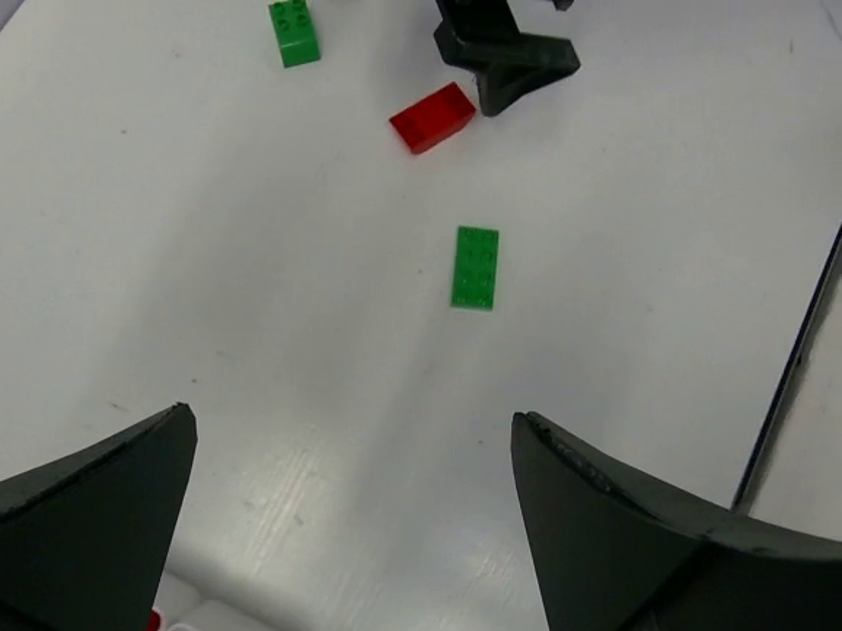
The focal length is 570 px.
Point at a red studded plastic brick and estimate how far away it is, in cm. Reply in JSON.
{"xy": [431, 120], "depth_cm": 44.7}
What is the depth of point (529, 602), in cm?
39.7
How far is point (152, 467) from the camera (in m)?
0.124
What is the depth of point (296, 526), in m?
0.406
